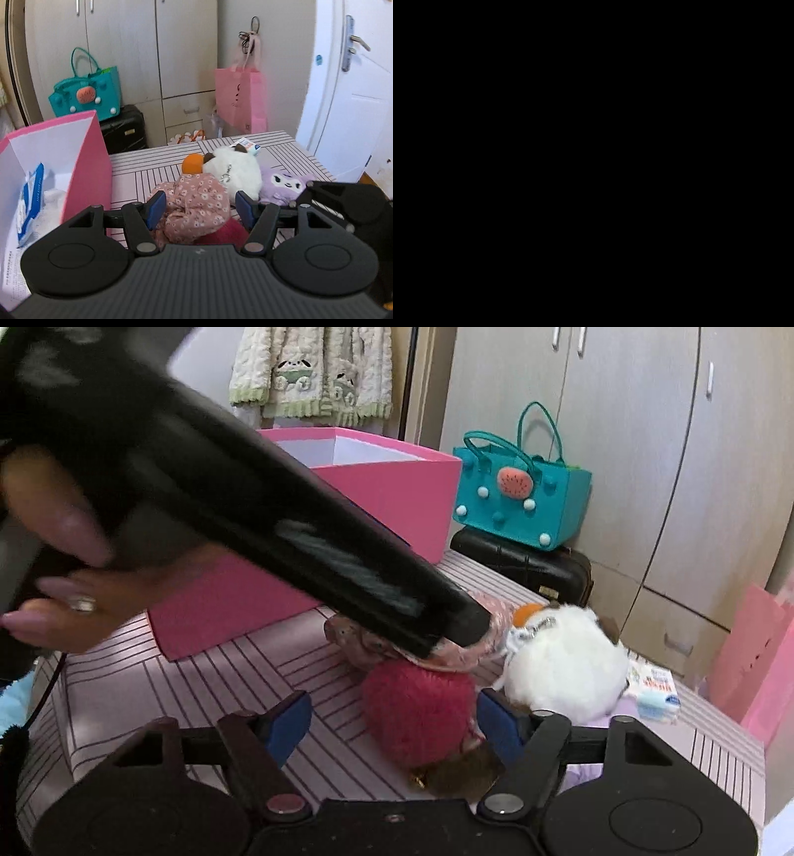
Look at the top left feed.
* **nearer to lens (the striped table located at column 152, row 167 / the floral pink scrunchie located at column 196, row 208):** the floral pink scrunchie
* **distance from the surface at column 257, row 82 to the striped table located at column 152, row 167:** 53.0 cm
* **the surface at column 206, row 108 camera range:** 114.4 cm
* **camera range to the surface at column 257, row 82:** 63.3 cm
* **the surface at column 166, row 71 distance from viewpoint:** 90.8 cm
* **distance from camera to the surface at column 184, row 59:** 90.6 cm
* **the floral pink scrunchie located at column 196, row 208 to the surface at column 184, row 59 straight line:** 92.8 cm
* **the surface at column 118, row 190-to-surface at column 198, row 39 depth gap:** 61.2 cm
